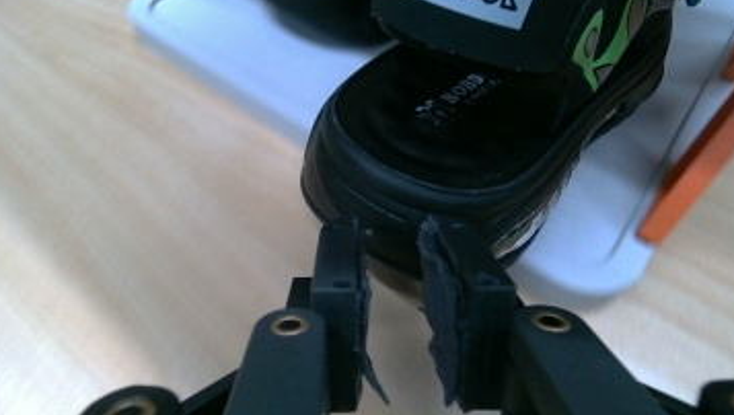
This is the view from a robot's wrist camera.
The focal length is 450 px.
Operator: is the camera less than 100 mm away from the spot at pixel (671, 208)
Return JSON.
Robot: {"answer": false}
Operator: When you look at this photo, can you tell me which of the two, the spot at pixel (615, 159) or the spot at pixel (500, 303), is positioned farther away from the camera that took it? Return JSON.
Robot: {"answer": "spot at pixel (615, 159)"}
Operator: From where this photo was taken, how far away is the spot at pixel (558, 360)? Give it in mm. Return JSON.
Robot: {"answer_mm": 60}
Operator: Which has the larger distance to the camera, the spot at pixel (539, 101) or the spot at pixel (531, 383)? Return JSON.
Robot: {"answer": "spot at pixel (539, 101)"}
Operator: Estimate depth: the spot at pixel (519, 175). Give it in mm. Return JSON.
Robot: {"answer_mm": 100}
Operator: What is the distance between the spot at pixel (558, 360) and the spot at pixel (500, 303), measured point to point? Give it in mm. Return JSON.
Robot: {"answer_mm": 12}
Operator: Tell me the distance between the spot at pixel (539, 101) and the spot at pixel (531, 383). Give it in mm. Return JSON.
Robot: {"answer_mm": 81}
